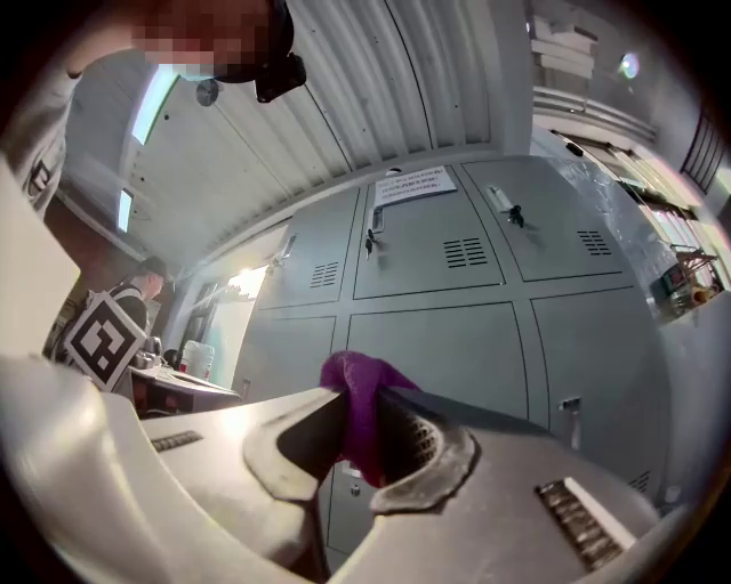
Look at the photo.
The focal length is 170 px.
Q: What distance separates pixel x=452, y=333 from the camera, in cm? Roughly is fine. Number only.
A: 22
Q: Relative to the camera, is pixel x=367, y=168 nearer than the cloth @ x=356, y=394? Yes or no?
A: no
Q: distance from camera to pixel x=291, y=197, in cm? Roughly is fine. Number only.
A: 160
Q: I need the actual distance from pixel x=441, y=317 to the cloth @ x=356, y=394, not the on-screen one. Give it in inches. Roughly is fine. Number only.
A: 7
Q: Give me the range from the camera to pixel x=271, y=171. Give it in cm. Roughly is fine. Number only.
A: 133
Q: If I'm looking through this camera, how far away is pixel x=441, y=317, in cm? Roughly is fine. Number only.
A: 24
